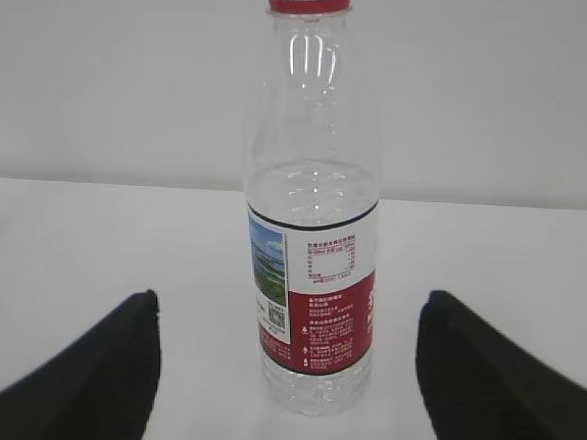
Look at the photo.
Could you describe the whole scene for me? A clear plastic bottle with a red cap stands upright on a plain white surface in front of a pale grey background. Its label is red and white, with a small landscape picture and a square code. Two dark gripper fingers come in from the lower left and lower right.
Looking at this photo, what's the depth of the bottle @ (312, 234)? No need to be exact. 8 inches
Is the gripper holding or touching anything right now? No, nothing
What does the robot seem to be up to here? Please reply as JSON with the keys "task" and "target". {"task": "approaching to grasp", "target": "clear plastic bottle with a red cap"}
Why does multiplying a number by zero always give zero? Because taking zero groups of any number leaves you with nothing.
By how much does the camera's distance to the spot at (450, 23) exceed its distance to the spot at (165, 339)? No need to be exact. 2 inches
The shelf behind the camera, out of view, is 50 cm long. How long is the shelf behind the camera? 50 cm
